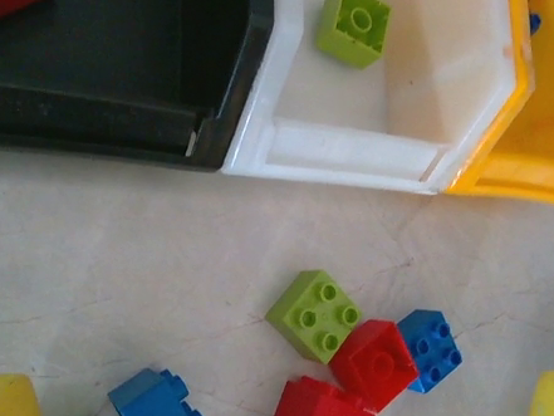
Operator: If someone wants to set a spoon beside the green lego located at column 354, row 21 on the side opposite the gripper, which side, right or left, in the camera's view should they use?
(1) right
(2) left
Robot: 1
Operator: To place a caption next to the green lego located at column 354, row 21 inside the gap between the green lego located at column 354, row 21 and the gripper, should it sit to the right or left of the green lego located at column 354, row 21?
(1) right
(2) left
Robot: 2
